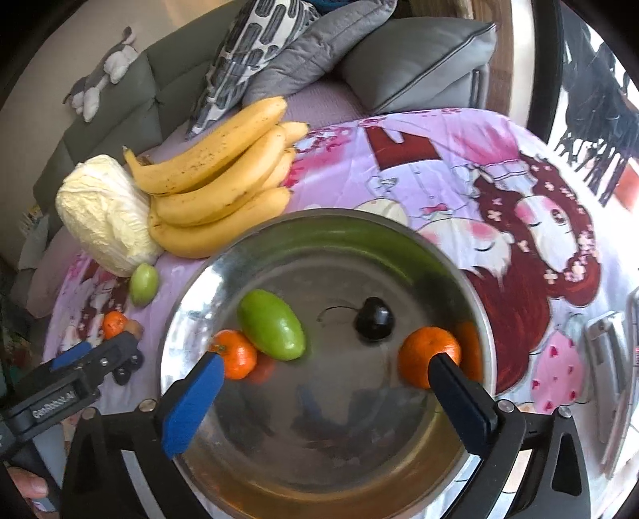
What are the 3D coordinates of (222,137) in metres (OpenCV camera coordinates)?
(-0.096, -0.137, 0.189)

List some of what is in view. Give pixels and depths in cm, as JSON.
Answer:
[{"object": "metal bowl", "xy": [319, 222], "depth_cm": 18.9}]

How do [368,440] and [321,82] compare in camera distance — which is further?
[321,82]

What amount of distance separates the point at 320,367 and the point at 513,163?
1.014 ft

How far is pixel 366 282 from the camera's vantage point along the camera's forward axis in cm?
18.5

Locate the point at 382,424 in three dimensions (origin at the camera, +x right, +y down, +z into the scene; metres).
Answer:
(0.037, 0.092, 0.136)

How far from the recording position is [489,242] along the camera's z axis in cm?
16.9

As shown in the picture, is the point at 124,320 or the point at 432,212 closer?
the point at 432,212

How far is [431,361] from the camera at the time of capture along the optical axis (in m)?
0.10

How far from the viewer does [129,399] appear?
0.18m

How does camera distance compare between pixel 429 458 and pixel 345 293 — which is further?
pixel 345 293

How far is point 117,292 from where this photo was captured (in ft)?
0.88

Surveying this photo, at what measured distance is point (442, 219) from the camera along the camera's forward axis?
19.2 centimetres

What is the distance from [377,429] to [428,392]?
0.134ft

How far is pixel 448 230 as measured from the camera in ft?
0.61

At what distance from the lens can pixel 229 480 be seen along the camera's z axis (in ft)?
0.40

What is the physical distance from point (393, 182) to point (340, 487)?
0.888ft

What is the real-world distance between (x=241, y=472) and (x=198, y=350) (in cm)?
10.6
